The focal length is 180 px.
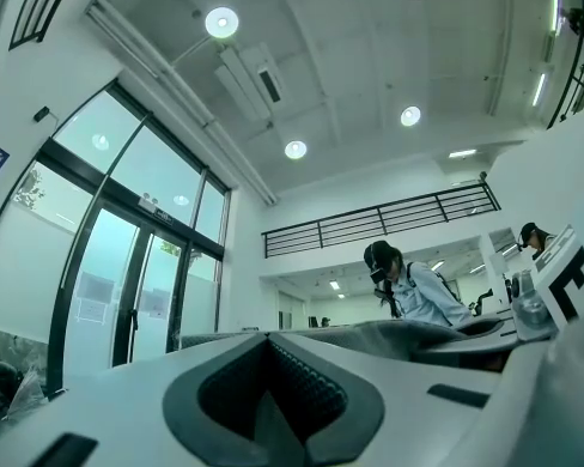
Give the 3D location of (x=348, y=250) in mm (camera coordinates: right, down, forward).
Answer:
(1359, 402, 4275)

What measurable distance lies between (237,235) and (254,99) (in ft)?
10.19

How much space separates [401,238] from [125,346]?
5391mm

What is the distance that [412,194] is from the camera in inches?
173.40

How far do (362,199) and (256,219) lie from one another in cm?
304.0

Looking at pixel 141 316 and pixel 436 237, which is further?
pixel 436 237

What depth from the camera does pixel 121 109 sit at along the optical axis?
1.90 meters

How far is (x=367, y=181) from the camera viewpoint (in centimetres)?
516.9

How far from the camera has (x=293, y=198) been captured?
5872 mm

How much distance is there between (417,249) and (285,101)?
14.399 ft

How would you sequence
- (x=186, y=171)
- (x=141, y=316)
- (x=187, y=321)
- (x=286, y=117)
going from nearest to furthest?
1. (x=141, y=316)
2. (x=187, y=321)
3. (x=186, y=171)
4. (x=286, y=117)

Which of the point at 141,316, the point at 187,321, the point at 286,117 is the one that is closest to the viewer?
the point at 141,316

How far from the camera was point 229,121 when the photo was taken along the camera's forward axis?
4418mm

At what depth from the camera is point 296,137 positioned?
518.1cm

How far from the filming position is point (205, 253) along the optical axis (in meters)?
3.33

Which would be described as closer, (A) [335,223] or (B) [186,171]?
(B) [186,171]

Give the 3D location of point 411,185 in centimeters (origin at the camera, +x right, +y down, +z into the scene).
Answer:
(325.9, -134.4, 456.2)

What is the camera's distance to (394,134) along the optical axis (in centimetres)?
504.5

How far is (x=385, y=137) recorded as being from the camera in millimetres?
5163

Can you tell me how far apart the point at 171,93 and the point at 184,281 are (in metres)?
3.60

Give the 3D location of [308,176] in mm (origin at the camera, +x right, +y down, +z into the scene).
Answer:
(549, -1874, 5910)

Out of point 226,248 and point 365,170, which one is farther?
point 365,170

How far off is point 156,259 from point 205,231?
1389 mm
